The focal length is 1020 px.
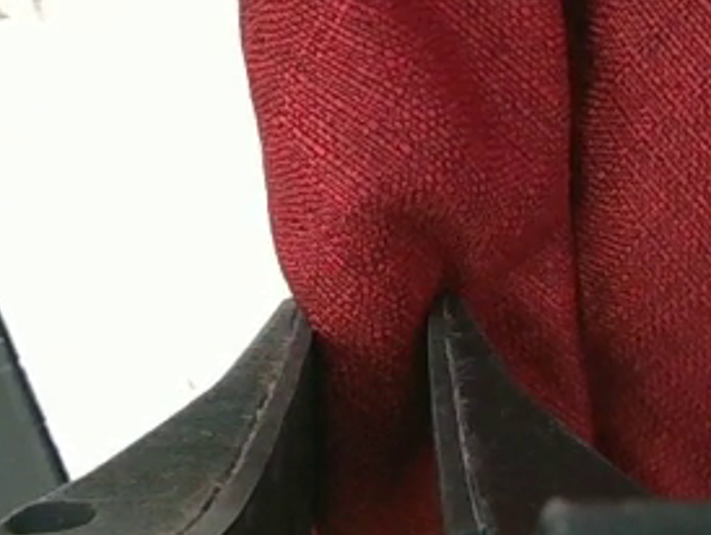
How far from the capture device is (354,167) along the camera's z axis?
125 mm

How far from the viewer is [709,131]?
0.422 ft

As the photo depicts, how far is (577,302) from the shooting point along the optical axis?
147 millimetres

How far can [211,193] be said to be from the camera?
205mm

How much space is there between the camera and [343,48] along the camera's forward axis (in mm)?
122

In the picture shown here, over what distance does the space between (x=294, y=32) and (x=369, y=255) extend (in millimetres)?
29

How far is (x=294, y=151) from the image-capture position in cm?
12.8

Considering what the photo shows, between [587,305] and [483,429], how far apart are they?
59 millimetres

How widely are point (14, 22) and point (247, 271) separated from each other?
0.292 feet

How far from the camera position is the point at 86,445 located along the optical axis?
26.3cm

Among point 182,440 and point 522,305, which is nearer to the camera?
point 182,440

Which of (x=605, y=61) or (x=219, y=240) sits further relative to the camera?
(x=219, y=240)

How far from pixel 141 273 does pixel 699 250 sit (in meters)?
0.133

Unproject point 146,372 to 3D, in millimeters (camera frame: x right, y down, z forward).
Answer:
(-47, 23, 237)

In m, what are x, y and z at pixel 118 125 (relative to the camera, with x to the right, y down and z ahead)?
(-0.051, -0.031, 0.220)

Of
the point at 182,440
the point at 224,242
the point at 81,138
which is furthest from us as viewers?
the point at 81,138

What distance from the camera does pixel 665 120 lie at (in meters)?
0.133

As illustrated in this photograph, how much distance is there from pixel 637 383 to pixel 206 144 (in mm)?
99

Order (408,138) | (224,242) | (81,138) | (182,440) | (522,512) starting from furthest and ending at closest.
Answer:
(81,138), (224,242), (408,138), (182,440), (522,512)

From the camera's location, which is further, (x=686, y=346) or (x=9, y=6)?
(x=9, y=6)

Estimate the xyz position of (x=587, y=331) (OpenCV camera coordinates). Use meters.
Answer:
(0.034, 0.009, 0.150)

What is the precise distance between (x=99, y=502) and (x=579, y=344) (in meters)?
0.086

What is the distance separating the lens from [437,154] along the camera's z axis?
0.411 ft
